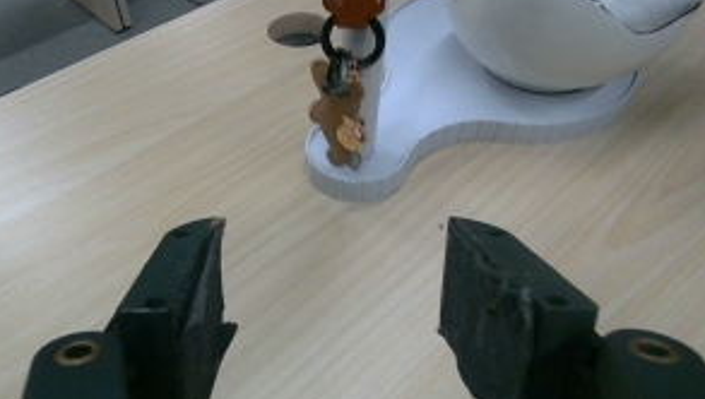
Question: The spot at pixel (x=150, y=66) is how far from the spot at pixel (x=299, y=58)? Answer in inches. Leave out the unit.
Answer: 4.3

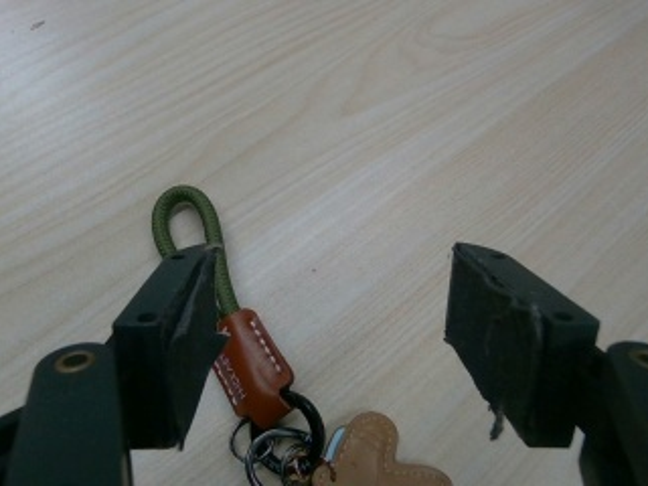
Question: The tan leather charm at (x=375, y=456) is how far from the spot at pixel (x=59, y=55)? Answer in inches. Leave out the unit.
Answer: 9.6

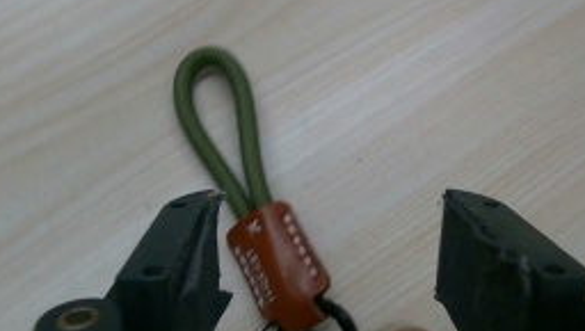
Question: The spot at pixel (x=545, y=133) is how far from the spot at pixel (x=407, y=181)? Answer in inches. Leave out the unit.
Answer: 2.2

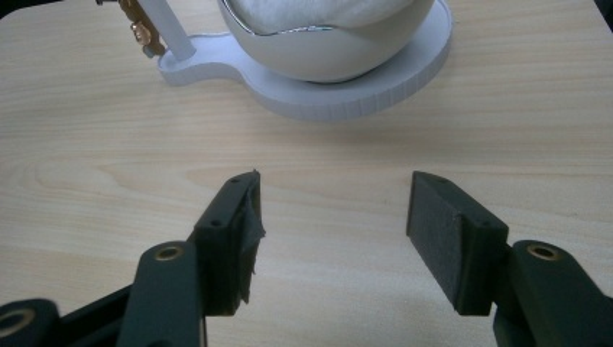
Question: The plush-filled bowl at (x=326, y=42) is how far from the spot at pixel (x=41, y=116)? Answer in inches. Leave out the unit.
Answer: 12.5

